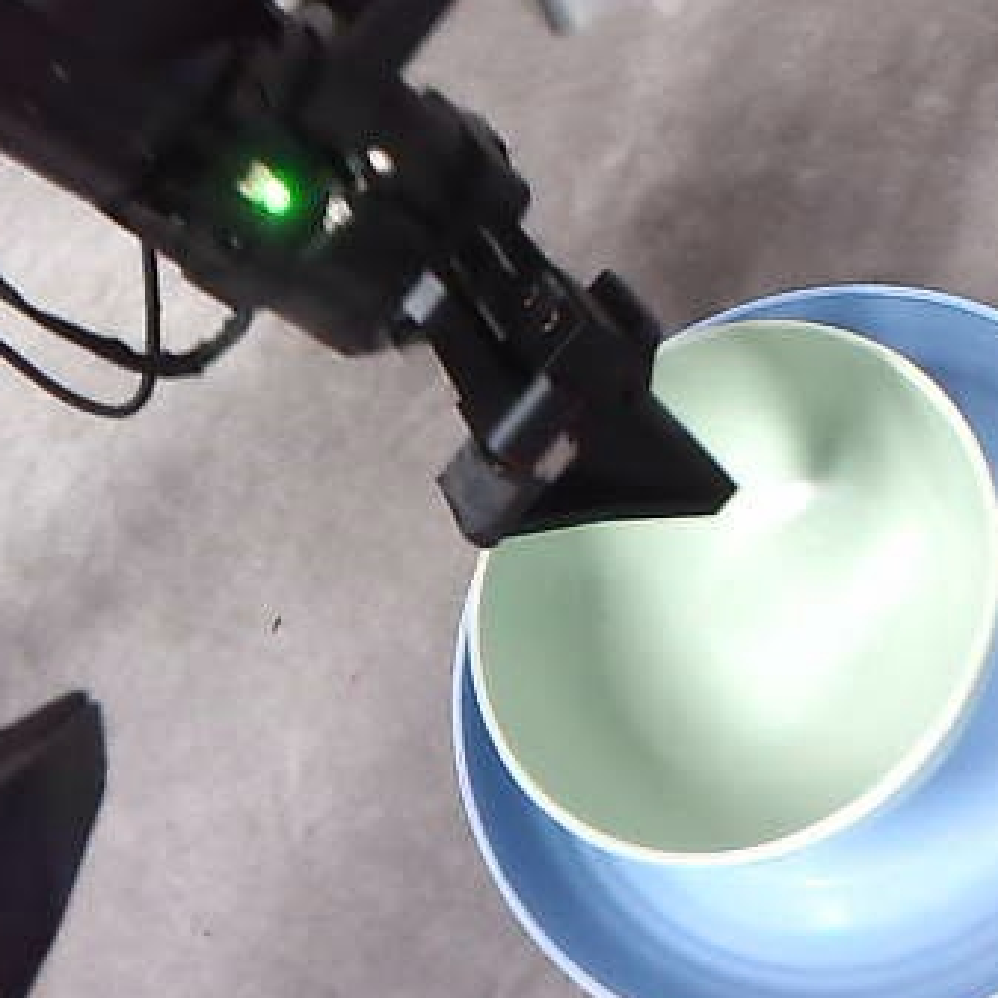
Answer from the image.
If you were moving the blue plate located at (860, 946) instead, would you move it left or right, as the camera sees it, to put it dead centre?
left
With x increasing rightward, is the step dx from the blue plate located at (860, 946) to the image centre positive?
no
